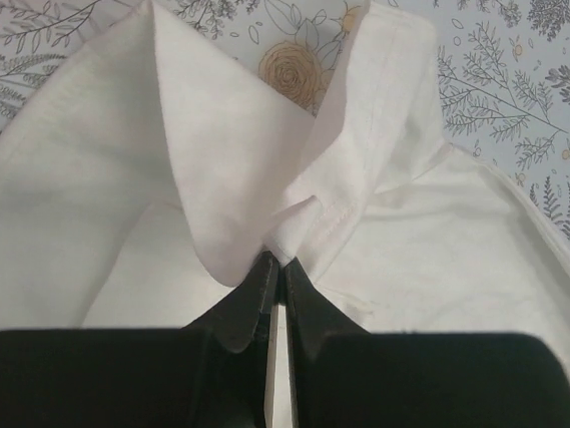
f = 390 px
1. What is the depth value of point <12, 277>? Tell me briefly.
Maybe 19.2cm.
2. What is the depth value of point <396, 215>? Tell me briefly.
Maybe 27.7cm.
3. What is the depth value of point <501, 281>? Tell me briefly.
Maybe 33.3cm.
4. What is the depth value of point <201, 294>? Tell me briefly.
Maybe 23.2cm.
5. What is the depth value of point <288, 284>? Tell me briefly.
Maybe 11.2cm.
6. What is the depth value of point <326, 290>? Tell me briefly.
Maybe 26.5cm.
7. What's the camera's distance to point <254, 307>? Tell me briefly.
It's 9.3cm away.
